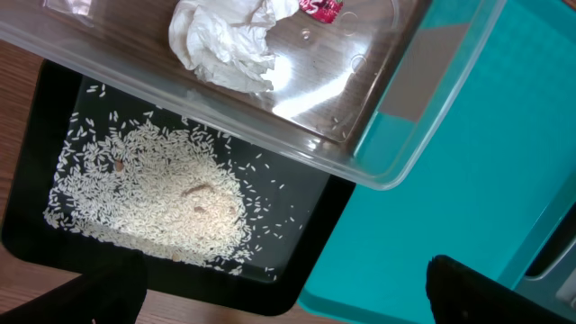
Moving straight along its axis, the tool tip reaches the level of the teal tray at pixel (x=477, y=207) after 23.0 cm.
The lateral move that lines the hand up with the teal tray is 23.5 cm right.
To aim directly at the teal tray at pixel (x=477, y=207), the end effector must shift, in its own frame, down.
